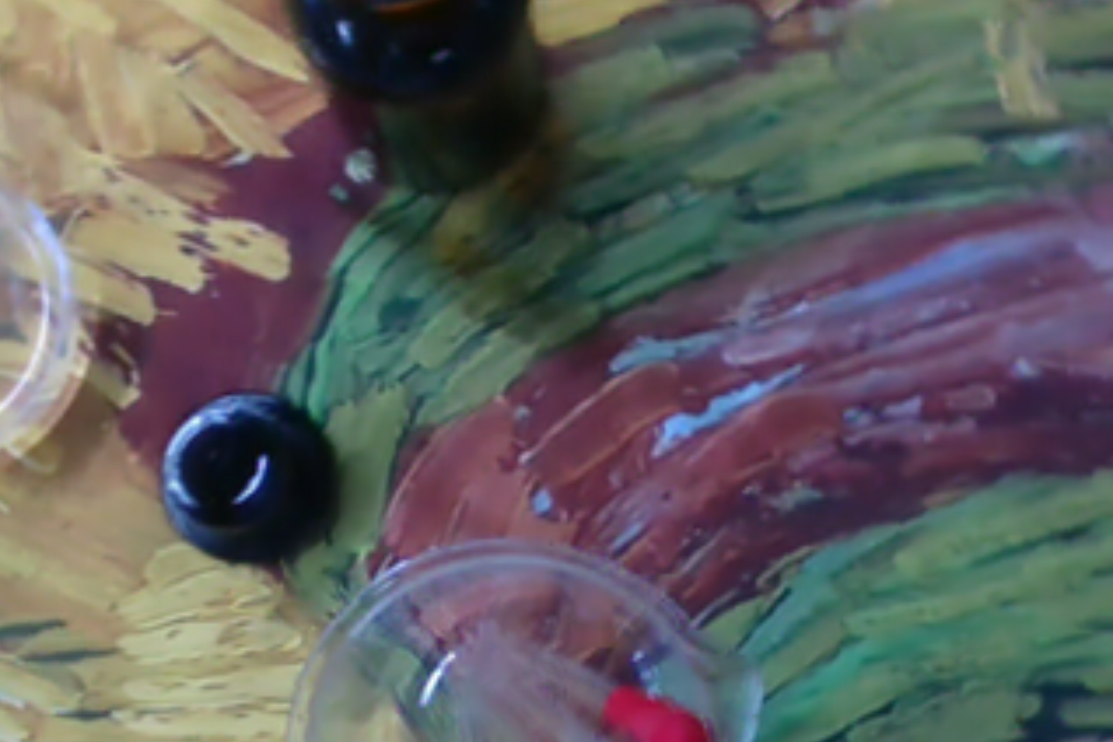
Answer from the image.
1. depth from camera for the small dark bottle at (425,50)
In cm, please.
33.6 centimetres.
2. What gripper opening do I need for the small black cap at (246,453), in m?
0.043 metres.
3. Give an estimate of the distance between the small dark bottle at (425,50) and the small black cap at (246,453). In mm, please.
109 millimetres.
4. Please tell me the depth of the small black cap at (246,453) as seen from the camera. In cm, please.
39.4 centimetres.
